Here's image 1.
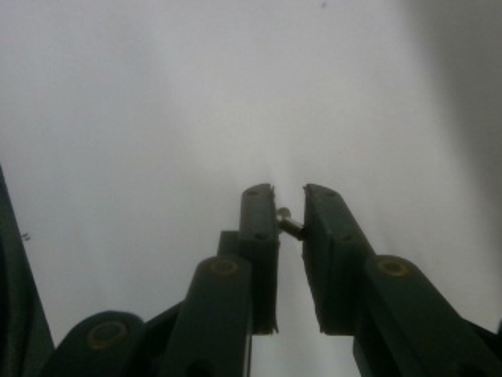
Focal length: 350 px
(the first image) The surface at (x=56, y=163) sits 13 centimeters from the camera.
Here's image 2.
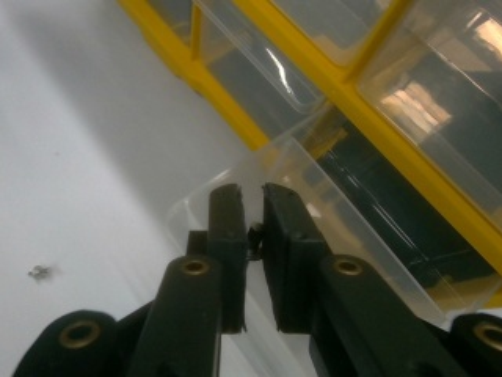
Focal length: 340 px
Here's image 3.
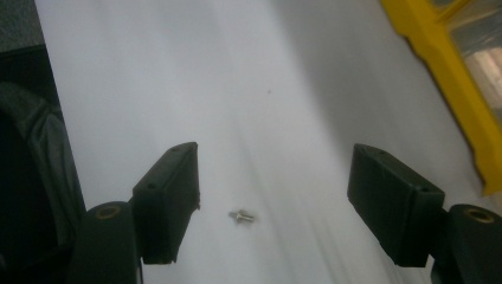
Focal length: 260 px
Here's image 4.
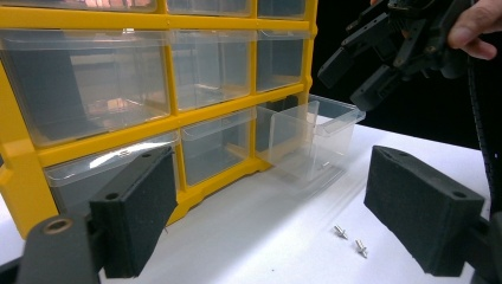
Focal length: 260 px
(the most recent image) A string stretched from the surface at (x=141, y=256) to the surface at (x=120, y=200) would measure 2 centimeters.
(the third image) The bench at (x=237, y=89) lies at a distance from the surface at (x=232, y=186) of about 7 centimeters.
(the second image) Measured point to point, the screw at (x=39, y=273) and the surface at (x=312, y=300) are 21 centimeters apart.
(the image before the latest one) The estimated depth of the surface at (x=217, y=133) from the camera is 18 centimeters.
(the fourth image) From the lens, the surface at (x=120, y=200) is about 6 centimeters away.
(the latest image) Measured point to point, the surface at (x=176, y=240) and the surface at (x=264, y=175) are 16 centimeters apart.
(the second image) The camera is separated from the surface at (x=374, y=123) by 17 centimeters.
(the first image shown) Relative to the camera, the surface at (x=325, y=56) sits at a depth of 13 centimeters.
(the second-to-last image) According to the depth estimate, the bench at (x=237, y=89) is 19 centimeters from the camera.
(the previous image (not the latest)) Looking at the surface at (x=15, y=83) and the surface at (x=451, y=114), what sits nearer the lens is the surface at (x=451, y=114).
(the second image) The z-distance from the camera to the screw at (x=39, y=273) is 22 centimeters.
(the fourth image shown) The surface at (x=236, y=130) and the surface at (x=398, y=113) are 73 centimeters apart.
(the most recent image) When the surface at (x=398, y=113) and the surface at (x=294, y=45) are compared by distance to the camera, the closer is the surface at (x=294, y=45).
